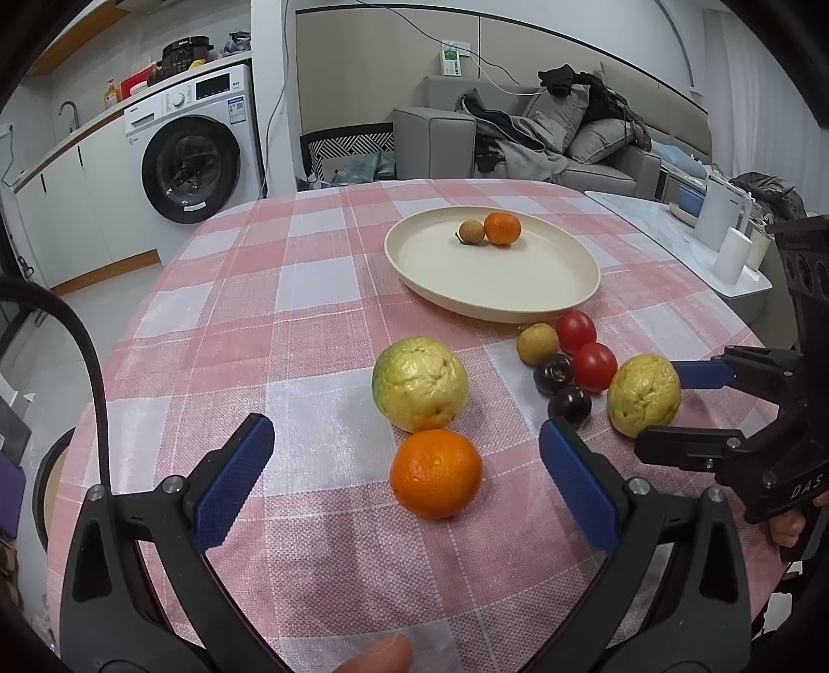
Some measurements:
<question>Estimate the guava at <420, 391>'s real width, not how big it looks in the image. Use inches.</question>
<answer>1.8 inches wide.</answer>
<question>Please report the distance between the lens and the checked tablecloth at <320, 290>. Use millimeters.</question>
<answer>Maybe 267 millimeters.</answer>
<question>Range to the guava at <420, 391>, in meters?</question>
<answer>0.136 meters, roughly.</answer>
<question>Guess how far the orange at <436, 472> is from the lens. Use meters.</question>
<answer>Roughly 0.117 meters.</answer>
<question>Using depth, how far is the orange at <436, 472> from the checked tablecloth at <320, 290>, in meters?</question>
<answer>Roughly 0.194 meters in a straight line.</answer>
